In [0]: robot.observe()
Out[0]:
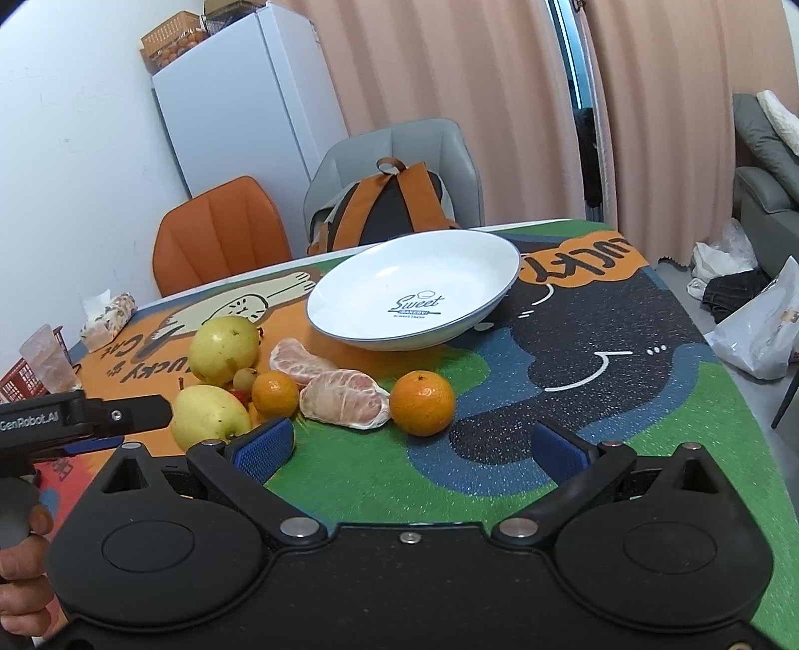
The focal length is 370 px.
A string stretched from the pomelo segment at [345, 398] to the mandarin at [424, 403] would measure 7 centimetres.
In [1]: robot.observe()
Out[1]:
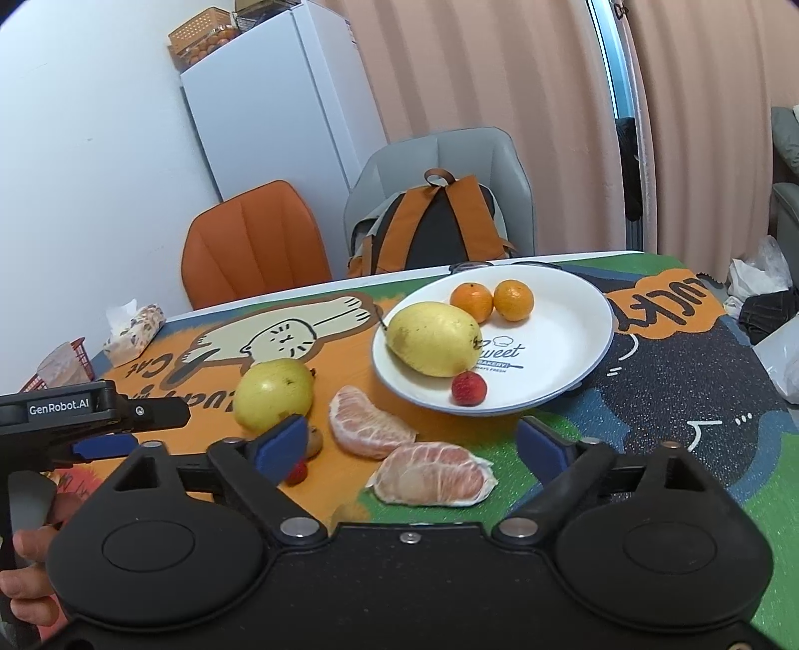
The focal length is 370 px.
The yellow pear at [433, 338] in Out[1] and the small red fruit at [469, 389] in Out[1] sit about 5 centimetres from each other.
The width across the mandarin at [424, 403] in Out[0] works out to 4 centimetres.
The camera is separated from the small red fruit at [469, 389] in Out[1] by 27 centimetres.
